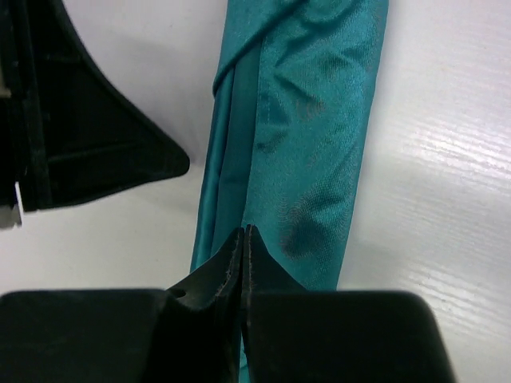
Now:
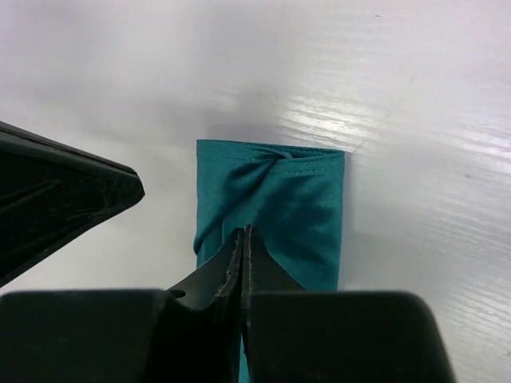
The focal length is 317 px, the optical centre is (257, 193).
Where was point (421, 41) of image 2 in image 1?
out of view
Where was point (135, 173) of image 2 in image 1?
moved
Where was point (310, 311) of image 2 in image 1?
on the gripper
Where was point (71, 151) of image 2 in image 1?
moved
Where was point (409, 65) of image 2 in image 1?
out of view
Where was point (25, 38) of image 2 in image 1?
out of view
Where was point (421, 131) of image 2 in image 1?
out of view
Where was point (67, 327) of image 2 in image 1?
on the gripper
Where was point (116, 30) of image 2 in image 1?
out of view
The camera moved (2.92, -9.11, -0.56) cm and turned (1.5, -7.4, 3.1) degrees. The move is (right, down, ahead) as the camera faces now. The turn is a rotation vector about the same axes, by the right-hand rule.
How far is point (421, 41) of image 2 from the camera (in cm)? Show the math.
Same point in image 1: out of view, so can't triangulate
Estimated depth: about 14.2 cm
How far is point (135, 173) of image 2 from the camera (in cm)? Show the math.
Same point in image 1: it moved, so can't triangulate
Estimated depth: about 14.9 cm
